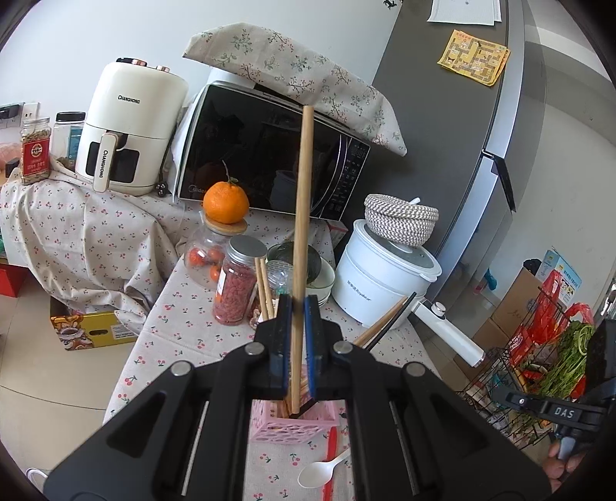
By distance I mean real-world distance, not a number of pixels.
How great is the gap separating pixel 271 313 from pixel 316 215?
0.451 m

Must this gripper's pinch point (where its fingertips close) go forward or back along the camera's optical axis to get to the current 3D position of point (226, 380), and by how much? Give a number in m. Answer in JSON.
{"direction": "back", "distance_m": 0.068}

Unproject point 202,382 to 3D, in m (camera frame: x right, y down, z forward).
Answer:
(-0.033, 0.048, 0.067)

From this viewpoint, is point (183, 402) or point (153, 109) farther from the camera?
point (153, 109)

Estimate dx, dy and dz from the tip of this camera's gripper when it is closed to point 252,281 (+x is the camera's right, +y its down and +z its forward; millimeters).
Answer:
(-65, 23, 209)

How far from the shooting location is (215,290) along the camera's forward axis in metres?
0.423

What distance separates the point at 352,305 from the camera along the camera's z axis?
482 mm

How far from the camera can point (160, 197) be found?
489 millimetres

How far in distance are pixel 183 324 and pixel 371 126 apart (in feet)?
1.949

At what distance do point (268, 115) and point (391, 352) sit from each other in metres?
0.559

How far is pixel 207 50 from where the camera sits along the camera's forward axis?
0.878 feet

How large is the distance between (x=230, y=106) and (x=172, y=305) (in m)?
0.377

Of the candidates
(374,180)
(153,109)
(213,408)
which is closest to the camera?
(213,408)

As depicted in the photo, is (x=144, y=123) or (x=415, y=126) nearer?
(x=144, y=123)

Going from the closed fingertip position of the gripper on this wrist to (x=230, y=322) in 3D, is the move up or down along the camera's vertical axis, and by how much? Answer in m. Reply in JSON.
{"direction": "down", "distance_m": 0.098}

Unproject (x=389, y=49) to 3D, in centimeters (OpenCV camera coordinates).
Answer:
(39.1, -81.4, 69.8)

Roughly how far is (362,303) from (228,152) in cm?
41.2

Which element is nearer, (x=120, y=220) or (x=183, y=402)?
(x=183, y=402)

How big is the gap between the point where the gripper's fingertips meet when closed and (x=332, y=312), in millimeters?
400

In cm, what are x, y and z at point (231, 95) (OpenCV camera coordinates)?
(-12.6, -27.9, 37.6)

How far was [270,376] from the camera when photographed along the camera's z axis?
71mm

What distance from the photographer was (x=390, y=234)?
0.462 metres

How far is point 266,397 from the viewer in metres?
0.067

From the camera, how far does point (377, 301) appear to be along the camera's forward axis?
0.451 meters

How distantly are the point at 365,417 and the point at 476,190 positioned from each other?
671mm

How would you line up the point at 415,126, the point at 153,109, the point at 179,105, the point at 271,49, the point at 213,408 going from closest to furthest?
the point at 213,408
the point at 271,49
the point at 153,109
the point at 179,105
the point at 415,126

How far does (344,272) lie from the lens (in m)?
0.504
